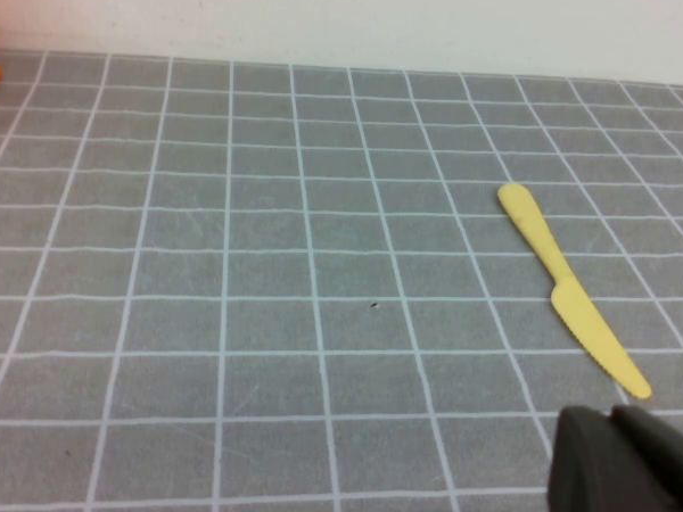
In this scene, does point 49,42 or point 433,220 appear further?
point 49,42

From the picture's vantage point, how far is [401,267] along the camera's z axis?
0.427 m

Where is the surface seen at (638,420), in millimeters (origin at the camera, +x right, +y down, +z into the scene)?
(46, 25, 108)

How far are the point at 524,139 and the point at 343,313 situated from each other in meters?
0.266

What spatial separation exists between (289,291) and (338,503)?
133 mm

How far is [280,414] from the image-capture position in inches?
13.07

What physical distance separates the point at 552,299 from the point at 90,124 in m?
0.343

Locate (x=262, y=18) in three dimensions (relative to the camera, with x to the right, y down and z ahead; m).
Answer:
(-0.067, -0.201, 0.591)

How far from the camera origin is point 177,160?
1.583 feet

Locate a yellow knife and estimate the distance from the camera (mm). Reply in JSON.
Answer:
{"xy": [572, 292], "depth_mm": 422}

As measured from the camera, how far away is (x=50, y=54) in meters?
0.577

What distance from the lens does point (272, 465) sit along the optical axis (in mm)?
311

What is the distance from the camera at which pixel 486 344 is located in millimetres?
387

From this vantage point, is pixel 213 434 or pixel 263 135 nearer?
pixel 213 434

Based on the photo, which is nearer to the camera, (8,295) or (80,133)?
(8,295)

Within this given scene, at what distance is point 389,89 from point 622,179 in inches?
8.09

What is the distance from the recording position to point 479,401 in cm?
35.5

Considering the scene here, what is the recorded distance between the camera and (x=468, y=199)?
1.619 ft
